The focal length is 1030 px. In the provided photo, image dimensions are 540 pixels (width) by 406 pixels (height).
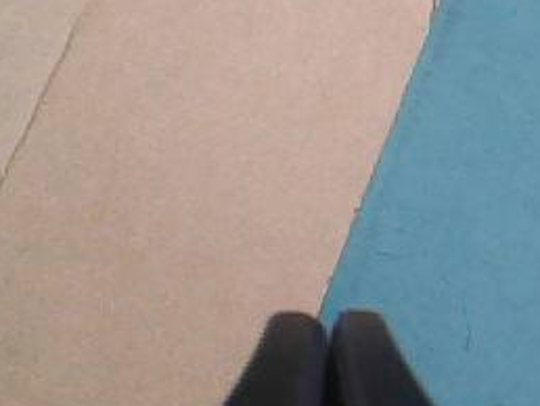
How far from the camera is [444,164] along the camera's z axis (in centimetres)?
31.0

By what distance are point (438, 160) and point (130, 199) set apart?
92 millimetres

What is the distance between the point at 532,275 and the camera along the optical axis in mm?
309

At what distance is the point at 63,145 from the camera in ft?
1.00

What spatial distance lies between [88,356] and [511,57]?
154 millimetres

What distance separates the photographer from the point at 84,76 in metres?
0.31

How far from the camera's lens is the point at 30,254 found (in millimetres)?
301

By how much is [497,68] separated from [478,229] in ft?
0.16

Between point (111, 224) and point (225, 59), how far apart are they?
2.33 inches

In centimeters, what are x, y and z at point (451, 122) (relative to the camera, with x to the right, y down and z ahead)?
(5.5, -2.4, 31.1)

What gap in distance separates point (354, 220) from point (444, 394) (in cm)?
5.6

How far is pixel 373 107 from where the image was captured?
0.31m

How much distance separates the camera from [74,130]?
30.5 cm

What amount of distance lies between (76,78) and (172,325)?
0.08 metres

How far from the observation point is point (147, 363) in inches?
11.83

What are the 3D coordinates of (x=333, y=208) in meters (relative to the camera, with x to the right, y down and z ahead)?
(0.019, 0.002, 0.307)

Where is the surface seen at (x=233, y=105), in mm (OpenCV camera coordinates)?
(-11, -29, 308)

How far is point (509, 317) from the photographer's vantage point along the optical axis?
0.31 metres
